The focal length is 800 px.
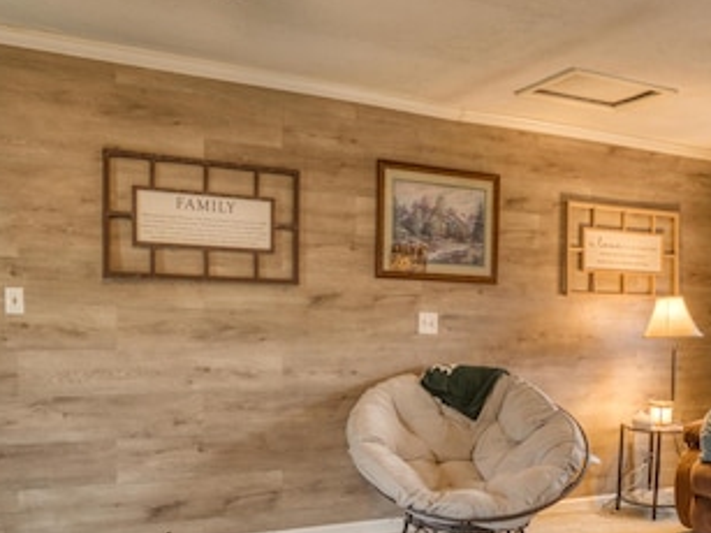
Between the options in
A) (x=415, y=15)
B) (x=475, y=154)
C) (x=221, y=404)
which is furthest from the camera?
(x=475, y=154)

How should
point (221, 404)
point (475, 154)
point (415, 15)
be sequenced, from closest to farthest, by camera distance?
point (415, 15), point (221, 404), point (475, 154)

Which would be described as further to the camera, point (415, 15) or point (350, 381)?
point (350, 381)

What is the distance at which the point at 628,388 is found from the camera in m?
5.23

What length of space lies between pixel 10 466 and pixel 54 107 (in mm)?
1638

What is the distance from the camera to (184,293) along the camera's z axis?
4.06 m

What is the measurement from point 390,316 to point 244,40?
1.63 m

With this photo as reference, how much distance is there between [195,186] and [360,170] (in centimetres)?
92

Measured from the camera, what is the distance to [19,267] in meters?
3.79

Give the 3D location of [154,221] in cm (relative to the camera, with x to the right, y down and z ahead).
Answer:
(-96, -21, 402)

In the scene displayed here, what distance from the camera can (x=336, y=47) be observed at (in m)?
3.88

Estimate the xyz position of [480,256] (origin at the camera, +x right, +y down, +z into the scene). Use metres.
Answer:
(0.76, -0.06, 4.81)

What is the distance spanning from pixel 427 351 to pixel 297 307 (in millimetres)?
828

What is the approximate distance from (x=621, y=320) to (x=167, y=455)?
3.04 meters

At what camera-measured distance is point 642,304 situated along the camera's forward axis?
5.33 meters

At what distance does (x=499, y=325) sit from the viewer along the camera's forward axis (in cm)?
483

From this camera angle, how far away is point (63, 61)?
3.94 m

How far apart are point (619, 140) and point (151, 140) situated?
9.95 ft

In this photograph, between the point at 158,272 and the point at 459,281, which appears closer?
the point at 158,272

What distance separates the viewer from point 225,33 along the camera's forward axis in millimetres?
3780

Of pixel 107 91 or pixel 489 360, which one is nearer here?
pixel 107 91

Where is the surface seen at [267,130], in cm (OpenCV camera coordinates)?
(-44, -69, 431)

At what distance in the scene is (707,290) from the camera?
5.60 meters
